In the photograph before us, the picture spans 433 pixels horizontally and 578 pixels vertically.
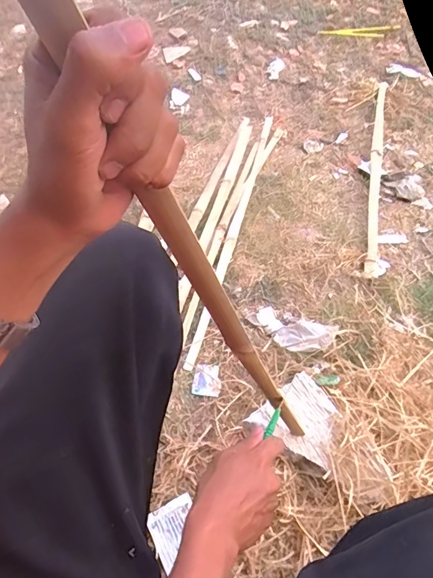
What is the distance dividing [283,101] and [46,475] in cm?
127.9

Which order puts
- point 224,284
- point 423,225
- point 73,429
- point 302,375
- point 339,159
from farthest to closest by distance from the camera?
point 339,159 → point 423,225 → point 224,284 → point 302,375 → point 73,429

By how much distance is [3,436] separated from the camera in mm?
326

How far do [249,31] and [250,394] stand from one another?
1.366 m

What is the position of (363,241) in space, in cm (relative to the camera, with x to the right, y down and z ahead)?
(33.4, -10.9, 95.5)

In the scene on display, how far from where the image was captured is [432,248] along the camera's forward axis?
956 mm

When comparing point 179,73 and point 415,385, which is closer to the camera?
point 415,385

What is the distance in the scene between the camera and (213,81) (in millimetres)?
1382

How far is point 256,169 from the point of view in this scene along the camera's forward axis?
111.2cm

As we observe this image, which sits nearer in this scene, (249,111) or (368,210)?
(368,210)

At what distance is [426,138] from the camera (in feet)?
3.949

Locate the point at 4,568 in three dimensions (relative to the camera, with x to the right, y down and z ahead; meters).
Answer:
(-0.155, 0.204, 0.305)

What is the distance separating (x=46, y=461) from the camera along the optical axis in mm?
333

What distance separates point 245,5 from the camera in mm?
1578

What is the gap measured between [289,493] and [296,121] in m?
1.026

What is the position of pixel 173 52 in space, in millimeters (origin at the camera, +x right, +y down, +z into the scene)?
(-149, -815, 1445)

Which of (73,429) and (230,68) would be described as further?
(230,68)

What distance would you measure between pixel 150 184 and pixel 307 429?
0.538 metres

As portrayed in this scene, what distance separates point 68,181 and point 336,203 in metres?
0.956

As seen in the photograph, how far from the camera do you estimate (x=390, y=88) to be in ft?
4.262

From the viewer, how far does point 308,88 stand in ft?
4.413

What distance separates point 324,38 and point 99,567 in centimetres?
168.0

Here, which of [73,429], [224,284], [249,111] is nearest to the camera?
[73,429]
